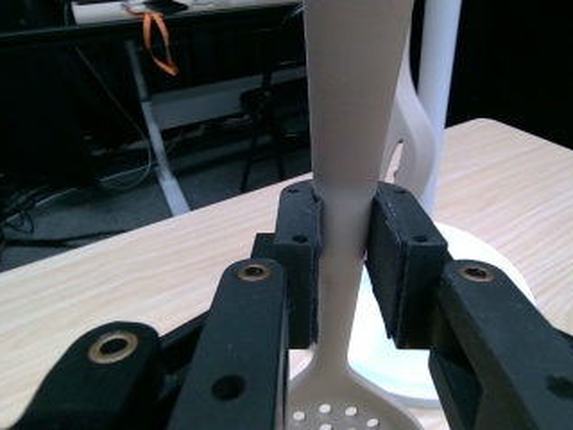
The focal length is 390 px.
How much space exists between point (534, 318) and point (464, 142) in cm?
59.9

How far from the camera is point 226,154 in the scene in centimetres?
199.4

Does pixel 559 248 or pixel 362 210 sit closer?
pixel 362 210

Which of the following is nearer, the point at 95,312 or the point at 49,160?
the point at 95,312

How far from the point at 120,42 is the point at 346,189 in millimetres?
996

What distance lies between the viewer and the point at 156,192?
1743mm

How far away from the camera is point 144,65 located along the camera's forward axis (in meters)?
1.518

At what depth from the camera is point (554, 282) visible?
349 millimetres

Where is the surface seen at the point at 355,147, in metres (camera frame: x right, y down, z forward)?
(0.015, -0.015, 0.086)

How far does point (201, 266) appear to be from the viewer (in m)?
0.406

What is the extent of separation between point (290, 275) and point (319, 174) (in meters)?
0.027

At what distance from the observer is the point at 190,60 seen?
1.732 meters

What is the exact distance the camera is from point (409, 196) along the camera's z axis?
100mm

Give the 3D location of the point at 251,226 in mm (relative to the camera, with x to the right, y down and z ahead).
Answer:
(-39, 14, 454)

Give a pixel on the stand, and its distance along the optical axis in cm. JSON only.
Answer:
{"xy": [439, 99], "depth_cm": 22.8}

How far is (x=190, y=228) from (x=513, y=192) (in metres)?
0.401

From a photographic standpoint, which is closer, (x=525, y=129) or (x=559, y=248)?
(x=559, y=248)

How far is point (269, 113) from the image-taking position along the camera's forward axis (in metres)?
1.231
